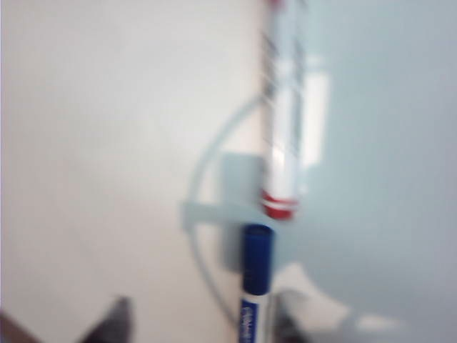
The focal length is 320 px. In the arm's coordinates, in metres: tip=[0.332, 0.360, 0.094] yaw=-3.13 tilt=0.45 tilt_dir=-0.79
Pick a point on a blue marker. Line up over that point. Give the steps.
Blue marker: pixel (258, 236)
Where the gripper would land: (258, 219)
Gap right in the picture ≈ 0.002 m
Gap up in the picture ≈ -0.005 m
Picture right, in the arm's axes = (cos(yaw), sin(yaw)) = (cos(-3.13), sin(-3.13)) = (-1.000, -0.012)
Picture up, in the arm's axes = (-sin(yaw), cos(yaw)) = (0.012, -1.000)
Move = gap right × picture right + gap up × picture up = 0.002 × (-1.000, -0.012) + (-0.005) × (0.012, -1.000) = (-0.002, 0.005) m
Target = tip + move = (0.332, 0.360) + (-0.002, 0.005) = (0.330, 0.365) m
Distance to move = √((-0.002)² + 0.005²) = 0.005 m
Lined up already (within 0.02 m)? 0.005 < 0.02, so yes
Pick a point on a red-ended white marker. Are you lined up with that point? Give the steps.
Red-ended white marker: pixel (284, 51)
Where the gripper would land: (258, 219)
Gap right in the picture ≈ 0.011 m
Gap up in the picture ≈ 0.074 m
Picture right, in the arm's axes = (cos(yaw), sin(yaw)) = (cos(-3.13), sin(-3.13)) = (-1.000, -0.012)
Picture up, in the arm's axes = (-sin(yaw), cos(yaw)) = (0.012, -1.000)
Move = gap right × picture right + gap up × picture up = 0.011 × (-1.000, -0.012) + 0.074 × (0.012, -1.000) = (-0.010, -0.074) m
Target = tip + move = (0.332, 0.360) + (-0.010, -0.074) = (0.322, 0.286) m
Distance to move = √((-0.010)² + (-0.074)²) = 0.075 m
Lined up (within 0.02 m)? 0.075 ≥ 0.02, so no
